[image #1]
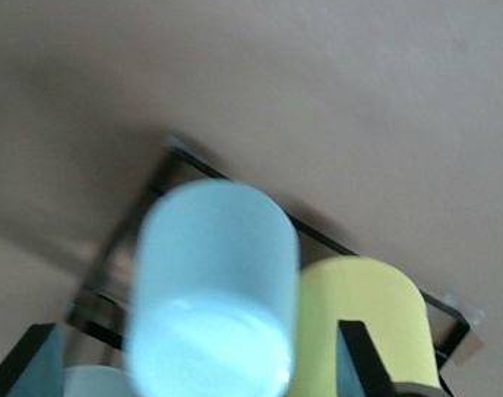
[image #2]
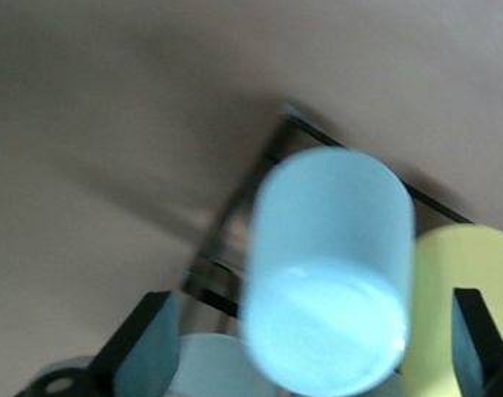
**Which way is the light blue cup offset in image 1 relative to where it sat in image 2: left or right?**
left

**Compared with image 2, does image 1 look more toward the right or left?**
right

